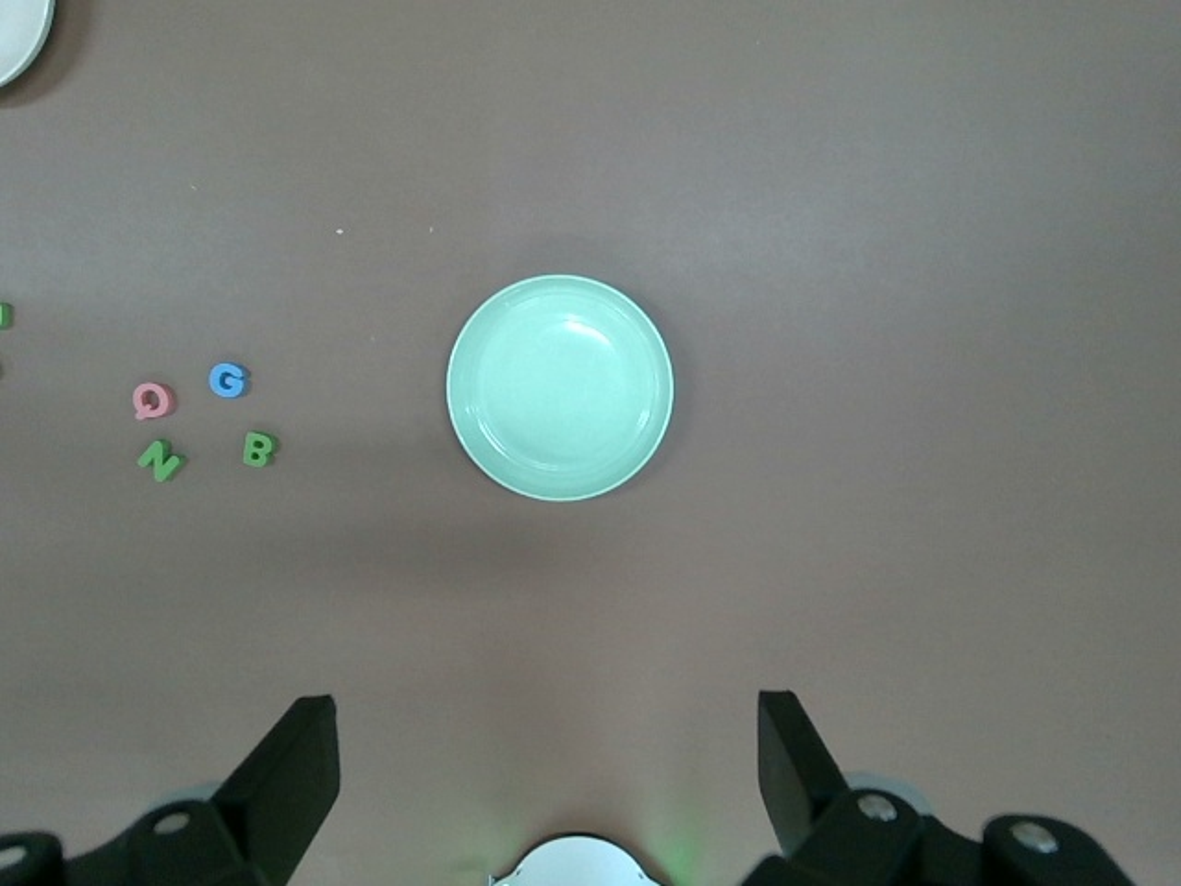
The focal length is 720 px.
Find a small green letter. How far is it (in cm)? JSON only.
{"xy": [261, 447], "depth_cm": 66.4}
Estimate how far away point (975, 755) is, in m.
0.70
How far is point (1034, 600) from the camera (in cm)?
67.4
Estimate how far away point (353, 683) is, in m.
0.70
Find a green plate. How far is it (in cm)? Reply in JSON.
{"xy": [560, 373], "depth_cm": 64.3}
